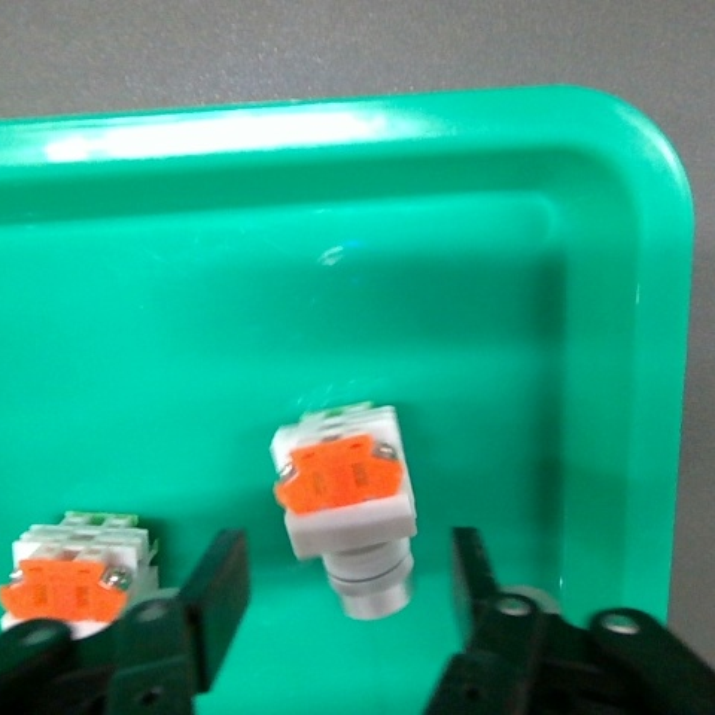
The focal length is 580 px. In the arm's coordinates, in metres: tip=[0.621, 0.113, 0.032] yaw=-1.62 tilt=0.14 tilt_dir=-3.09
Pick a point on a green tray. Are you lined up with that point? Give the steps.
Green tray: pixel (140, 289)
Where the gripper would land: (350, 566)
Offset right in the image ≈ -0.062 m
Offset up in the image ≈ 0.082 m
Image right, in the arm's axes = (cos(yaw), sin(yaw)) = (cos(-1.62), sin(-1.62)) = (-0.049, -0.999)
Image up, in the arm's axes = (-sin(yaw), cos(yaw)) = (0.999, -0.049)
Move = offset right * image right + offset up * image up = -0.062 * (-0.049, -0.999) + 0.082 * (0.999, -0.049) = (0.085, 0.058) m
Goal = tip + move = (0.621, 0.113) + (0.085, 0.058) = (0.706, 0.171) m
Length of the move = sqrt(0.085^2 + 0.058^2) = 0.103 m
Lined up (within 0.02 m)? 0.103 >= 0.02, so no
